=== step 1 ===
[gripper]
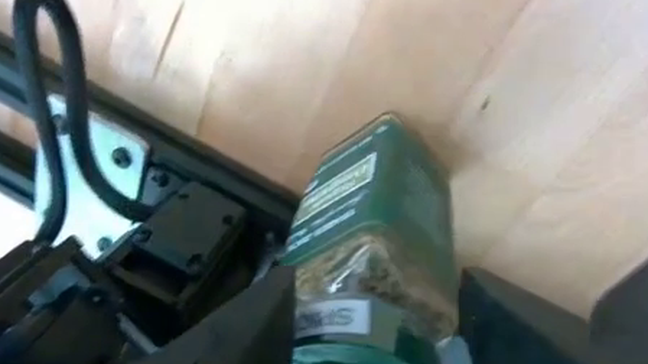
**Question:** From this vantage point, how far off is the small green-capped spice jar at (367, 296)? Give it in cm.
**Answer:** 11.1 cm

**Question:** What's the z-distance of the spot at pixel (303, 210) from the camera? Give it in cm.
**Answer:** 17.0 cm

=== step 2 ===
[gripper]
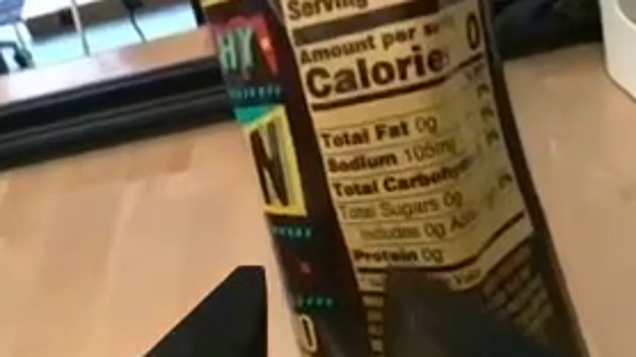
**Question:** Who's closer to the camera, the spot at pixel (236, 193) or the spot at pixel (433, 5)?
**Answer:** the spot at pixel (433, 5)

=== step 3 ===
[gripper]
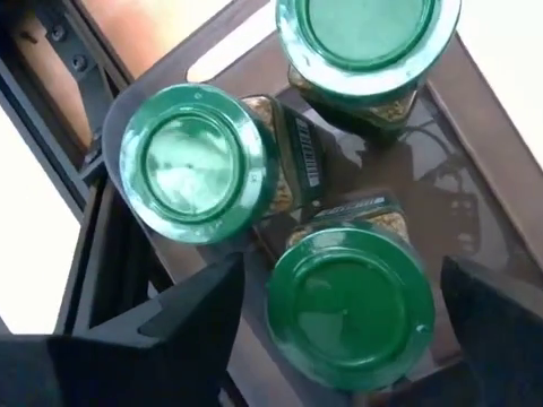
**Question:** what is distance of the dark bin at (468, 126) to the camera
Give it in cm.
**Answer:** 18.5 cm

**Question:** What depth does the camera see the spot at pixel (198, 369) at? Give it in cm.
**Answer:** 7.4 cm

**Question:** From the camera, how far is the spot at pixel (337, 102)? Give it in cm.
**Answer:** 10.5 cm

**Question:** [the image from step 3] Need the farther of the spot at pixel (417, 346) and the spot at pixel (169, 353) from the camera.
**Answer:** the spot at pixel (417, 346)

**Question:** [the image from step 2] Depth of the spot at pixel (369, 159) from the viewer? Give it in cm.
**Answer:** 10.4 cm

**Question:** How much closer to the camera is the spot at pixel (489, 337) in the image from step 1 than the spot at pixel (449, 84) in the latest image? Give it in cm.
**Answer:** 9.8 cm

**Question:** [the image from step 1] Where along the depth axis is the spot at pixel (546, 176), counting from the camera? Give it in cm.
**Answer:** 18.8 cm

